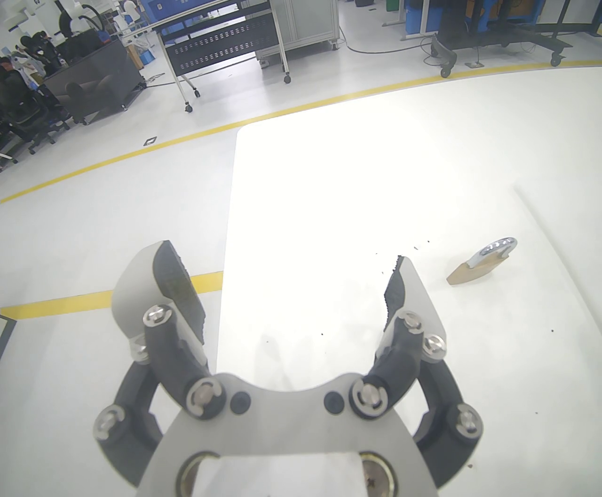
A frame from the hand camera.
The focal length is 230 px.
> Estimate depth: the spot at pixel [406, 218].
approx. 0.275m
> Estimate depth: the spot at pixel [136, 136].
approx. 2.310m
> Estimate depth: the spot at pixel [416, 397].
approx. 0.184m
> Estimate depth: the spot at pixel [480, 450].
approx. 0.155m
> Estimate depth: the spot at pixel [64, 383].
approx. 0.950m
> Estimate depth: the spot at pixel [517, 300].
approx. 0.202m
